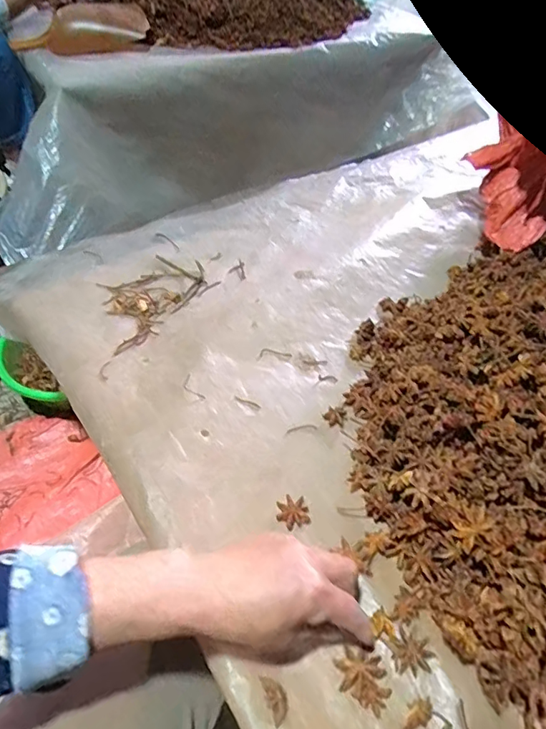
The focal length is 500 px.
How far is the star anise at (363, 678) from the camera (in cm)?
35.6
